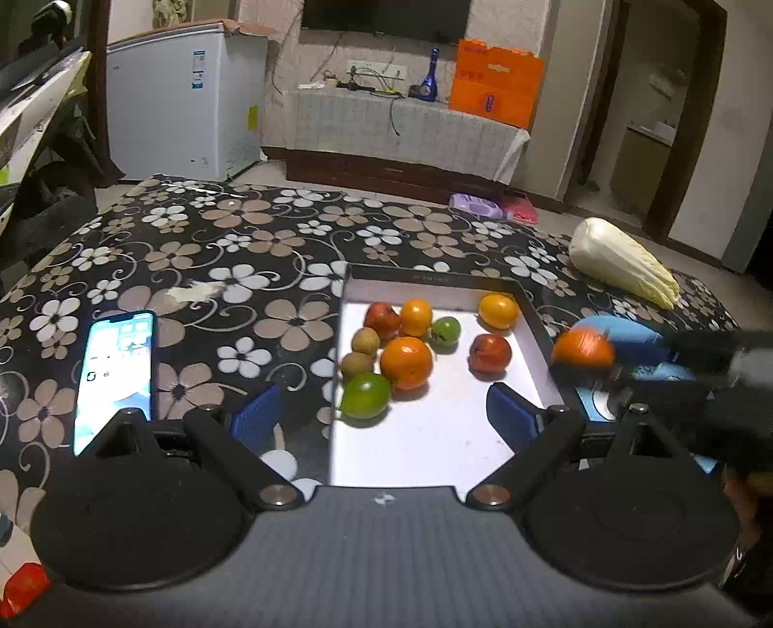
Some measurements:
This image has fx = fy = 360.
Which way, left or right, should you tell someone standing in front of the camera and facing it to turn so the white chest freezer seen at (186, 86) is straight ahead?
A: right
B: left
A
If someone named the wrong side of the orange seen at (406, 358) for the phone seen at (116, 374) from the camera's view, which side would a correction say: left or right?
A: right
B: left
B
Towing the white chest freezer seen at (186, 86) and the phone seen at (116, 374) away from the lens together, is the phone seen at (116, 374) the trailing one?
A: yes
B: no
A
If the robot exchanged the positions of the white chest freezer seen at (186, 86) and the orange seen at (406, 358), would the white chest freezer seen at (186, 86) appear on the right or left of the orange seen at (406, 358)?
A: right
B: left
A
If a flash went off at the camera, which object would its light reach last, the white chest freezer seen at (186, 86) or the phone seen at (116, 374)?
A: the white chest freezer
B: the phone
A
